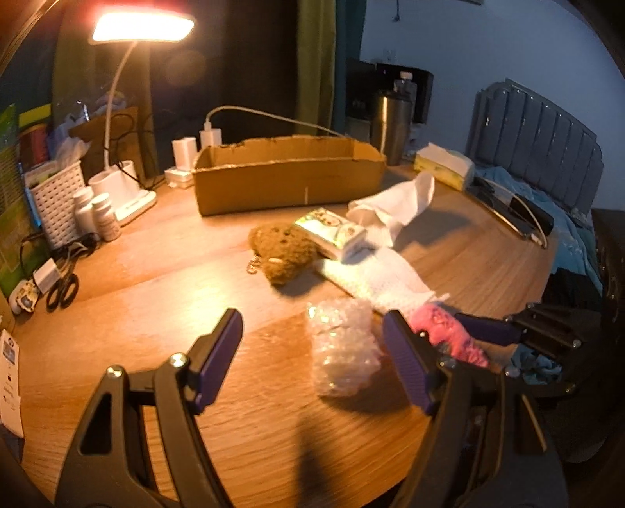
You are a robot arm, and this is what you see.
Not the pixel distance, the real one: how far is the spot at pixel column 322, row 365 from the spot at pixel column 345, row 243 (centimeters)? Close to 12.8 cm.
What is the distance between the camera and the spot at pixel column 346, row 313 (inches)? Roughly 6.0 in from the viewpoint.
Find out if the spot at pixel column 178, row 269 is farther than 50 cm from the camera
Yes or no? no
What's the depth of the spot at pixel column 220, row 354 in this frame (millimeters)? 84 mm.
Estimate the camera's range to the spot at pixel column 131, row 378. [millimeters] Roughly 61 mm from the viewpoint.
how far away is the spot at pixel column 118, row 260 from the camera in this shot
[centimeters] Around 22.1 cm.
